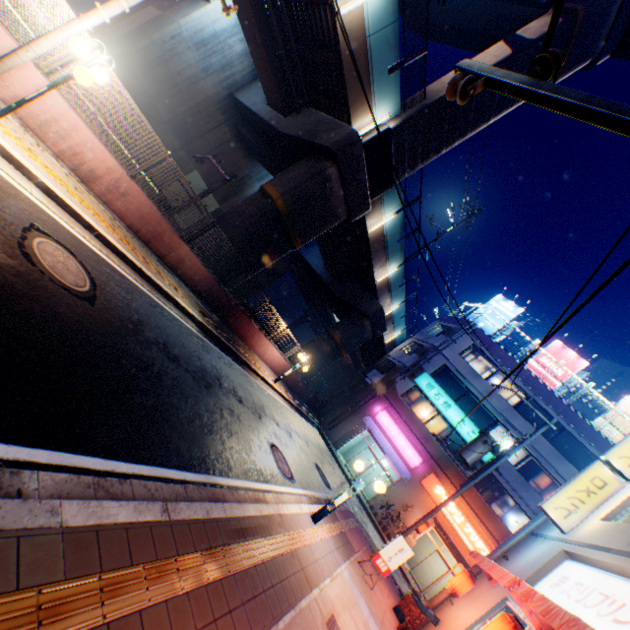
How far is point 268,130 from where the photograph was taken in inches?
631

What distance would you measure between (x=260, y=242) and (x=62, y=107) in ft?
26.5

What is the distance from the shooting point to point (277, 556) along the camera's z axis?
5461 mm

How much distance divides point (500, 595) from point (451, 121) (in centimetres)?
1855

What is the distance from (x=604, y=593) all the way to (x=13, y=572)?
33.4ft

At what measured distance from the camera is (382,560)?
9961 millimetres

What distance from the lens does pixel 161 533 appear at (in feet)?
11.2

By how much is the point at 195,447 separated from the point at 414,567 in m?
25.1

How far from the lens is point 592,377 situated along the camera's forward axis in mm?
65562

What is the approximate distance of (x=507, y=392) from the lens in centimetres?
2447

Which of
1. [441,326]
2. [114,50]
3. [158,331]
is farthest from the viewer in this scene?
[441,326]

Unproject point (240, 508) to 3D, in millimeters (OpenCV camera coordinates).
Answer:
(-1255, 3267, 5320)

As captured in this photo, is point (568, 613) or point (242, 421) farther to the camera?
point (242, 421)

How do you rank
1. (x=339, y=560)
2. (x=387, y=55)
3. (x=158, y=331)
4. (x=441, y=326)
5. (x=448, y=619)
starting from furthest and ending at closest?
(x=441, y=326)
(x=387, y=55)
(x=448, y=619)
(x=339, y=560)
(x=158, y=331)

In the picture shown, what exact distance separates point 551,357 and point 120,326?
2895 cm

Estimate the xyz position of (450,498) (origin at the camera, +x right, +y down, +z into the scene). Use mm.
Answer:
(5868, 7959, 13656)

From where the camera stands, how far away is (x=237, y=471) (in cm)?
666

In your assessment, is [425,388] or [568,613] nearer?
[568,613]

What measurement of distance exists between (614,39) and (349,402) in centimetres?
2758

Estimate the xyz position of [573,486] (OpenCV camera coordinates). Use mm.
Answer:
(8594, 5713, 10477)

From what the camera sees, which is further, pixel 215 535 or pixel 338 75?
pixel 338 75

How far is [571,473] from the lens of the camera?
20.5 m

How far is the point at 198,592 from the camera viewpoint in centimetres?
338
